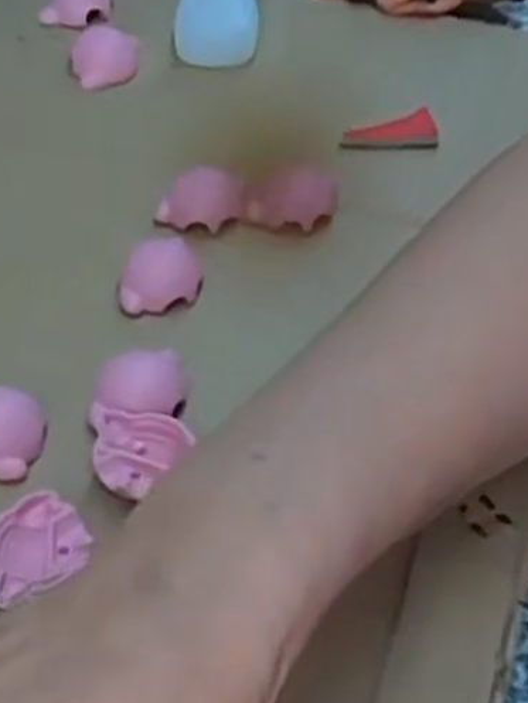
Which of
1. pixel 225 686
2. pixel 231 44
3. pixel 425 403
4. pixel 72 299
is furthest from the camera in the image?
pixel 231 44

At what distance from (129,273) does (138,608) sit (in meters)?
0.176

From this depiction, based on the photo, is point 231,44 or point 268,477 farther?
point 231,44

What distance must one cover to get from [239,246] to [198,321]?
0.037 metres

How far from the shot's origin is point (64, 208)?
40.0cm

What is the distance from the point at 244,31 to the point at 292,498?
0.280 meters

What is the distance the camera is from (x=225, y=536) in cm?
22.1

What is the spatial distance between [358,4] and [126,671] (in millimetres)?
382

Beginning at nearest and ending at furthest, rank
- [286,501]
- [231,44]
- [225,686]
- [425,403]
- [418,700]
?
1. [225,686]
2. [286,501]
3. [425,403]
4. [418,700]
5. [231,44]

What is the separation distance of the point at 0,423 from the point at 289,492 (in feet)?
0.412

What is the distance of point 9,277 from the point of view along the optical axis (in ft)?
1.243

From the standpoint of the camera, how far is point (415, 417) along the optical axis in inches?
9.82

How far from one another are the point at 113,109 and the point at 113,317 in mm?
111

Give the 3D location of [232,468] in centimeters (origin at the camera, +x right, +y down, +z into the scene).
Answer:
(-0.7, 2.5, 23.4)

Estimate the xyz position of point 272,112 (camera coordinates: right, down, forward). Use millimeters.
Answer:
(3, -94, 437)

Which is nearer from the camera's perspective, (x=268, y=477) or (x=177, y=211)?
(x=268, y=477)

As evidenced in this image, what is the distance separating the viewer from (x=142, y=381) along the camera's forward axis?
33.5cm

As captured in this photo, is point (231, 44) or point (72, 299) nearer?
point (72, 299)

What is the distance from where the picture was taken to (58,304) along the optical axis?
1.215 ft

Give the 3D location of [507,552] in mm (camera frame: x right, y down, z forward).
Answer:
(70, 58, 316)

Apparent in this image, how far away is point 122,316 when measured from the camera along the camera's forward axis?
36.6 cm

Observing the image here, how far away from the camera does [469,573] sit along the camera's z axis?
0.307m

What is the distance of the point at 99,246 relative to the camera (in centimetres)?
38.5
